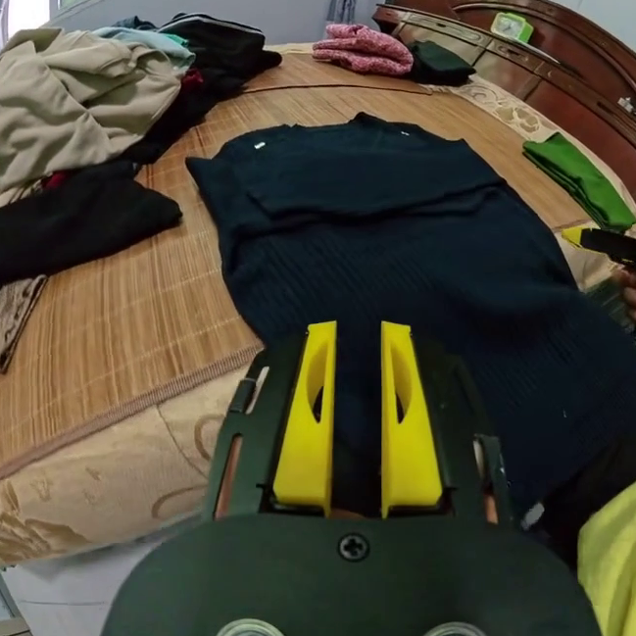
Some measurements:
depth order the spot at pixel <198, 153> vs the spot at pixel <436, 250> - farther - the spot at pixel <198, 153>
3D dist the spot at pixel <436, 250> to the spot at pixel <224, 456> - 297 millimeters
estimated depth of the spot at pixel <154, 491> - 198 millimeters
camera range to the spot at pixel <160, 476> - 197 millimeters
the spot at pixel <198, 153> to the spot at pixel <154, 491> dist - 474 millimeters
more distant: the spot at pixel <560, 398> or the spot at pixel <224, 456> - the spot at pixel <560, 398>
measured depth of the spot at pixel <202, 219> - 310 millimeters
